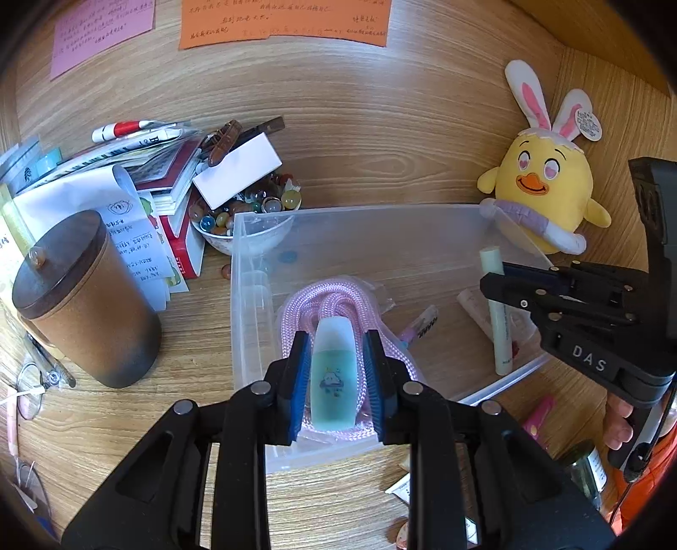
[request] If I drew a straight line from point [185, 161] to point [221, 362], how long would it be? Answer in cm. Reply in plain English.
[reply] Straight-line distance, point [185, 161] to point [221, 362]: 16 cm.
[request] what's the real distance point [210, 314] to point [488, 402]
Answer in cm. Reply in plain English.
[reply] Measured in 3D, the distance from point [210, 314] to point [488, 402] is 21 cm.
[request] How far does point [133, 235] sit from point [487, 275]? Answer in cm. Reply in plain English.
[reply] The straight-line distance between point [487, 275] and point [133, 235] is 26 cm.
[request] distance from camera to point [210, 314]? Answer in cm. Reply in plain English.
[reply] Point [210, 314] appears at a camera distance of 21 cm.
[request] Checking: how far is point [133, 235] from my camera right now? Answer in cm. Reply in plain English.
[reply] From the viewpoint of this photo, point [133, 235] is 16 cm away.
